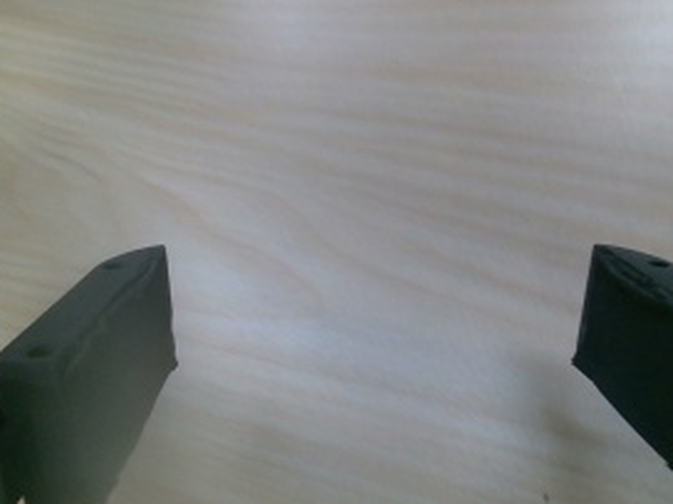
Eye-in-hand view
> between pixel (429, 295) and pixel (614, 87) which is further from camera
Pixel (614, 87)
> Taking depth into account, what's the distance between pixel (236, 221) and pixel (214, 263)?
Approx. 14 millimetres
> Please report the distance between the lens and pixel (431, 137).
Approx. 160 millimetres
